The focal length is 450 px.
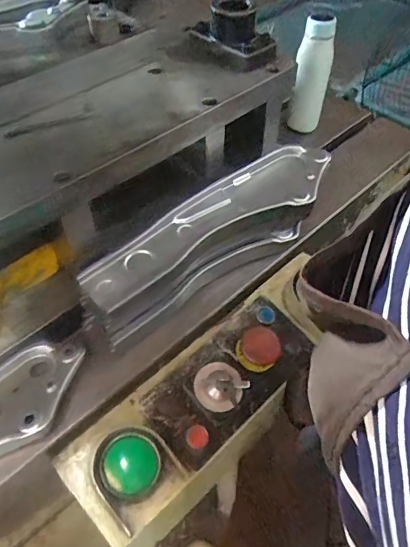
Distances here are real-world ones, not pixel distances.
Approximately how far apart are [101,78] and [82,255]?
0.888 feet

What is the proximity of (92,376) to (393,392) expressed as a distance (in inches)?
18.55

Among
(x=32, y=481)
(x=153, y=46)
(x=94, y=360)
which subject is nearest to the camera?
(x=32, y=481)

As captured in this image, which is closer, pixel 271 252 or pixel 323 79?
pixel 271 252

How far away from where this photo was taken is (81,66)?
0.64 metres

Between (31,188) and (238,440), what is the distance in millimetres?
418

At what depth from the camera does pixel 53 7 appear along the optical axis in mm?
660

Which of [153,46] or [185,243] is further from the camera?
[153,46]

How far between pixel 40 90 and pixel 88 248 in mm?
243

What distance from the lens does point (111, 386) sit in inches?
24.13

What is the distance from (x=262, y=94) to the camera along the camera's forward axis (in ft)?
2.25

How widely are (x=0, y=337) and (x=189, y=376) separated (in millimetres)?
260

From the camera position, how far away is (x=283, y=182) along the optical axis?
2.329ft

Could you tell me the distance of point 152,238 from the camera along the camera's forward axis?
2.062 feet

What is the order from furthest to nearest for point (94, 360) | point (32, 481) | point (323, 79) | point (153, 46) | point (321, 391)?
point (323, 79) → point (153, 46) → point (94, 360) → point (32, 481) → point (321, 391)

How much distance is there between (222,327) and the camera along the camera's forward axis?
684 millimetres

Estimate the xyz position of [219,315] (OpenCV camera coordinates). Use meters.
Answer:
(0.023, 0.066, 0.703)

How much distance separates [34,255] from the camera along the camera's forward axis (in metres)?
0.64

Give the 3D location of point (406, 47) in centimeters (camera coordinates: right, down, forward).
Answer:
(95.9, -107.3, 212.6)

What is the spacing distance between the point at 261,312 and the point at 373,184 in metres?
0.38

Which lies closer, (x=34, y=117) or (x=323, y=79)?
(x=34, y=117)

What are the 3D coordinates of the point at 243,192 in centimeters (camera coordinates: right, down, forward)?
(5.9, -12.4, 69.1)

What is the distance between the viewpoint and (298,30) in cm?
258.8
